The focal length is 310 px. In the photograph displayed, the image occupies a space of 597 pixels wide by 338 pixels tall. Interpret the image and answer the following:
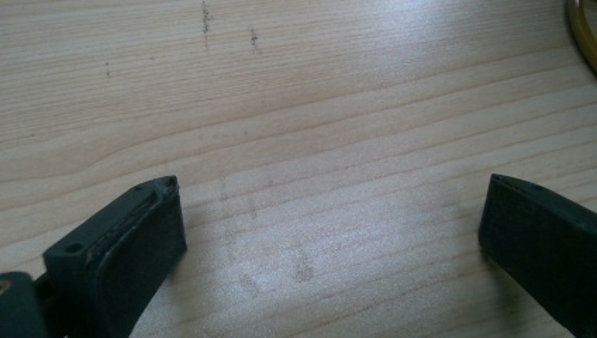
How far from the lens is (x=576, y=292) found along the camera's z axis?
0.064 meters

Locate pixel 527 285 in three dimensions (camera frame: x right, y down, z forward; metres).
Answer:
(0.057, 0.029, 0.076)

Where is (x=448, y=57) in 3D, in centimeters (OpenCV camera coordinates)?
(6.8, -5.1, 13.7)

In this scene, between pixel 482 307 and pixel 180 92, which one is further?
pixel 180 92

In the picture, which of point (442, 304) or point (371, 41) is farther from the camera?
point (371, 41)

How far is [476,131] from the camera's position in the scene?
0.121 m

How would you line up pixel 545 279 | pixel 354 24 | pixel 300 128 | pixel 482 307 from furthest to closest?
pixel 354 24 > pixel 300 128 > pixel 482 307 > pixel 545 279

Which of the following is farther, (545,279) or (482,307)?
(482,307)

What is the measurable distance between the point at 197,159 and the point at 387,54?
95 mm

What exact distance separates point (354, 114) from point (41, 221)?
120mm

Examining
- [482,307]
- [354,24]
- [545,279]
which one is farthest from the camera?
[354,24]

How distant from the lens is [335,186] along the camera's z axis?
112 millimetres

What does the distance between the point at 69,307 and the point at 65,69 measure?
11.8cm

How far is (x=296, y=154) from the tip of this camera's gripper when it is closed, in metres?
0.017

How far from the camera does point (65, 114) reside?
0.121m

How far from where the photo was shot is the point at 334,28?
0.470 ft

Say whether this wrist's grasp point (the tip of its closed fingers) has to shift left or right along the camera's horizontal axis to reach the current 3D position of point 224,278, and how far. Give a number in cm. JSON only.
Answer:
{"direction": "left", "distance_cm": 3.4}

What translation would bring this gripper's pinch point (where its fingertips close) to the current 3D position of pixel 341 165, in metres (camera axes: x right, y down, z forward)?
(0.007, -0.009, 0.002)

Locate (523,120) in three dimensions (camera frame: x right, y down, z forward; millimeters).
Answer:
(91, -20, 123)

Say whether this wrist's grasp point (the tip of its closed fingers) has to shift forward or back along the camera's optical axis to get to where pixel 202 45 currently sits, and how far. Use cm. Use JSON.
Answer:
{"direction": "forward", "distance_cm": 2.3}

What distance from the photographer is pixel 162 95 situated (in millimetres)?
126

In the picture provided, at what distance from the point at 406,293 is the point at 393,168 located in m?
0.044

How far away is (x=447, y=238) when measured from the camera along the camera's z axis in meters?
0.105

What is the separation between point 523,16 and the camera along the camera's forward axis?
14.6 cm

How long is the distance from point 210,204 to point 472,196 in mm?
95

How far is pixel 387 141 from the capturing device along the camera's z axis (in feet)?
0.393

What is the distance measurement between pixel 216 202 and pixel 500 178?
3.51 inches
